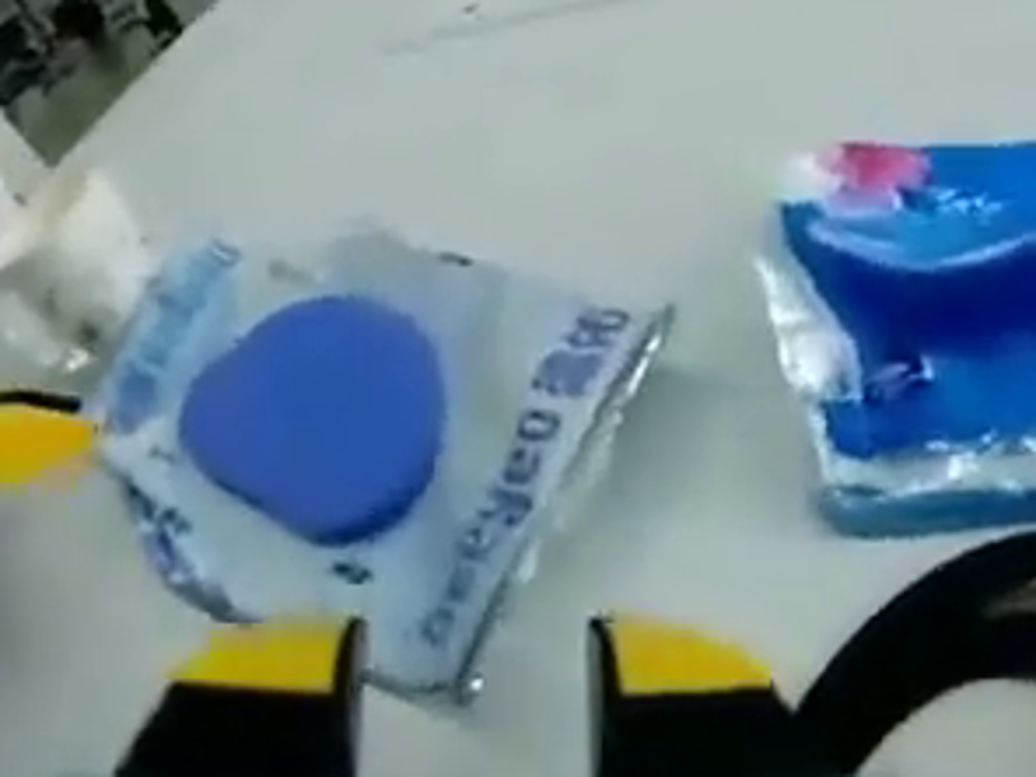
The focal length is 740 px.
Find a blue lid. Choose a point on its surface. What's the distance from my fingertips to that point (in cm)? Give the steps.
Where the fingertips would meet: at (527, 597), depth ≈ 12.8 cm
Blue lid: at (320, 418), depth ≈ 21.1 cm
Ahead = object depth − fingertip depth = 21.1 − 12.8 = 8.3 cm
Right of the fingertips ≈ -5.4 cm
Down from the fingertips ≈ -2.0 cm
Total distance = √(ahead² + right² + down²) = √(8.3² + (-5.4)² + (-2.0)²) = 10.1 cm
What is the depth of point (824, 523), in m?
0.137
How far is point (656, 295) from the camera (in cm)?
20.2
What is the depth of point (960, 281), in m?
0.131
